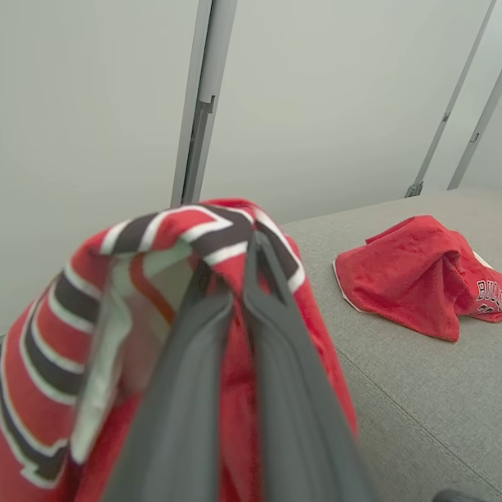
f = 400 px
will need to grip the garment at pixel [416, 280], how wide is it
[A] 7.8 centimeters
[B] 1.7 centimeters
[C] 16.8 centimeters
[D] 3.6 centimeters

C

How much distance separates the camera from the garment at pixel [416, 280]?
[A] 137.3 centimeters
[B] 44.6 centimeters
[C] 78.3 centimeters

B

